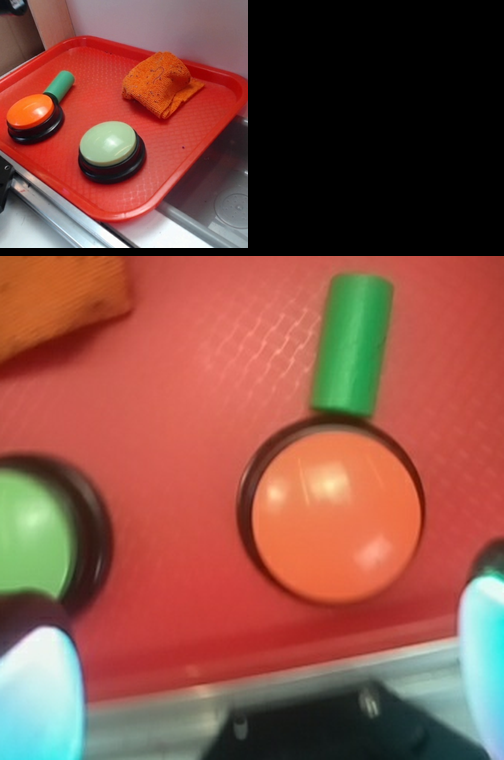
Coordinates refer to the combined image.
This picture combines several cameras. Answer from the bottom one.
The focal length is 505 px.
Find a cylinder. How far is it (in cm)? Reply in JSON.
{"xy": [354, 345], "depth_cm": 22.1}
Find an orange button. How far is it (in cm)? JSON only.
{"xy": [334, 509], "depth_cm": 21.4}
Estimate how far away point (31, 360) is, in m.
0.25
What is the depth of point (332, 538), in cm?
21.4
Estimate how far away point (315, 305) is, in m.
0.25
